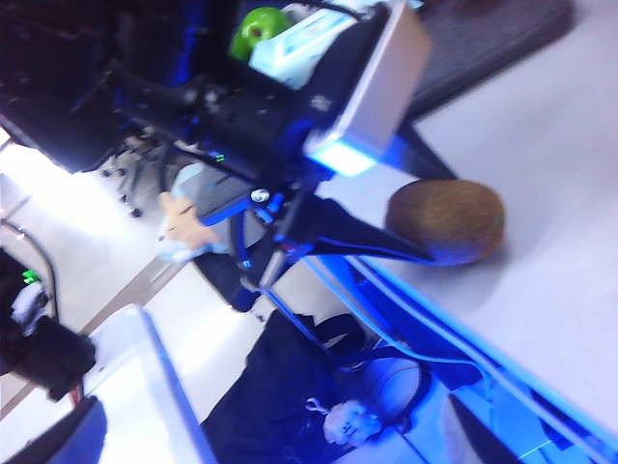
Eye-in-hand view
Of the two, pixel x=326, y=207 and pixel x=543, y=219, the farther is pixel x=543, y=219.
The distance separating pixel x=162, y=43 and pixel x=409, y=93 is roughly 123 millimetres.
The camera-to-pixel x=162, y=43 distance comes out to 211 millimetres.
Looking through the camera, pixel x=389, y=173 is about 387 millimetres away.
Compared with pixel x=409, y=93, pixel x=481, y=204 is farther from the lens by 82 millimetres.
